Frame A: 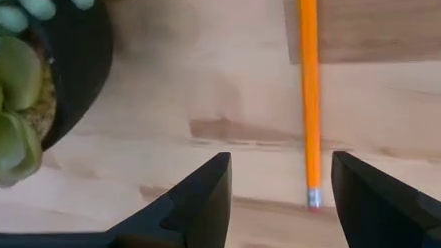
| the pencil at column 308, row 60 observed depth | 139mm |
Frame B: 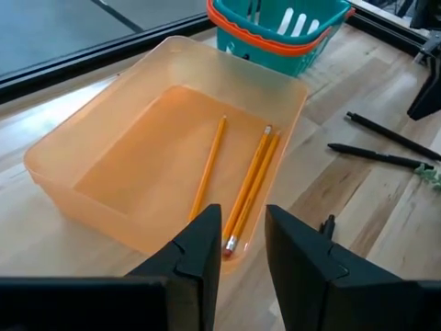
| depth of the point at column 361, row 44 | 614mm |
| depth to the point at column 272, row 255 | 93mm |
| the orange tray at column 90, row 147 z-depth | 298mm |
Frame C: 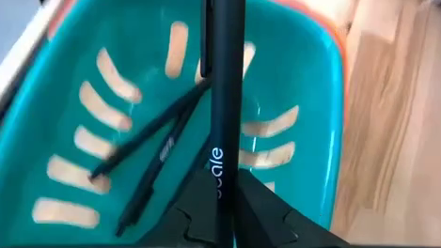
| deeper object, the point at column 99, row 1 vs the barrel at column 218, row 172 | the point at column 99, row 1 |
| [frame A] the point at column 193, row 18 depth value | 154mm |
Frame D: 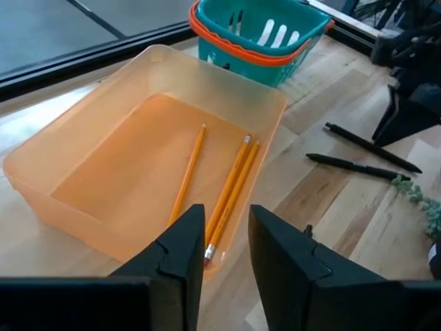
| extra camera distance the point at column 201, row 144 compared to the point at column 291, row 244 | 299mm |
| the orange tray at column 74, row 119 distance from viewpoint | 281mm |
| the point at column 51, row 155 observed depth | 266mm |
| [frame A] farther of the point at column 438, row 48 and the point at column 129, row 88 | the point at column 129, row 88 |
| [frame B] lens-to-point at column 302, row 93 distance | 352mm |
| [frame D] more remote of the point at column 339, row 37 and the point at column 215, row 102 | the point at column 339, row 37 |
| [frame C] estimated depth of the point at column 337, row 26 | 317mm |
